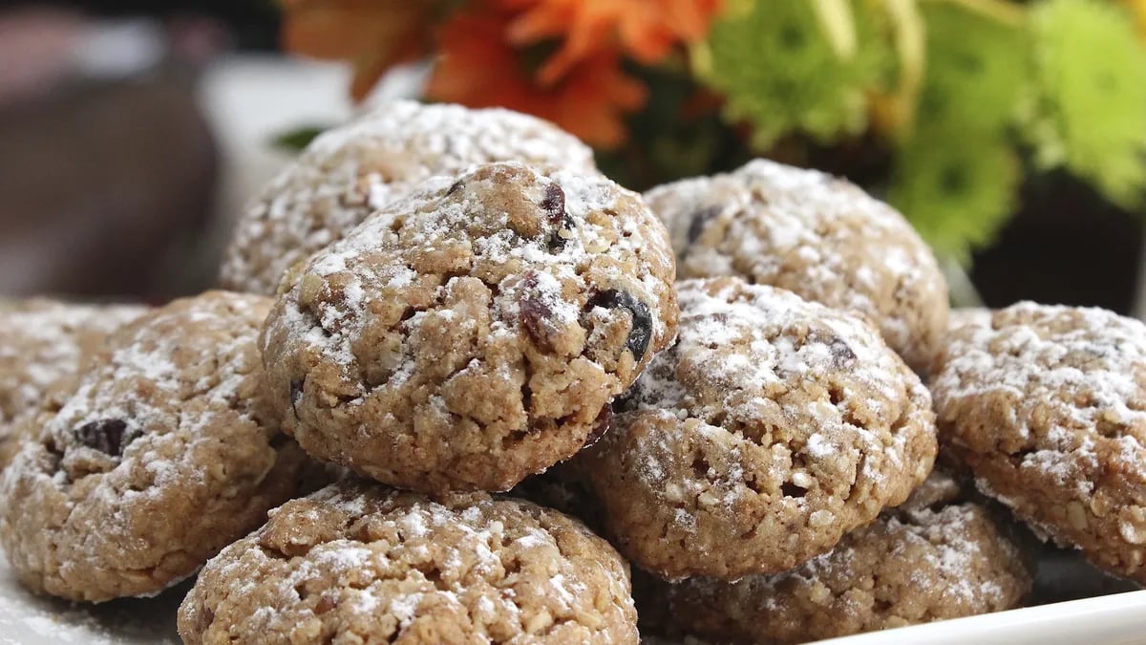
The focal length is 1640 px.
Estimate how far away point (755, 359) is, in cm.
22.0
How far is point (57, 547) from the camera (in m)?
0.226
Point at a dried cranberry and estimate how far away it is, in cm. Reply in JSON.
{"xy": [634, 311], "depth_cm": 20.7}
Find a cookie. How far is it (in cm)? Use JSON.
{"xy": [471, 329], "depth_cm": 20.5}
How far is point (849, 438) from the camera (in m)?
0.213
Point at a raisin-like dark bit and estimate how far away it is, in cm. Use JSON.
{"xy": [534, 312], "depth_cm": 20.3}
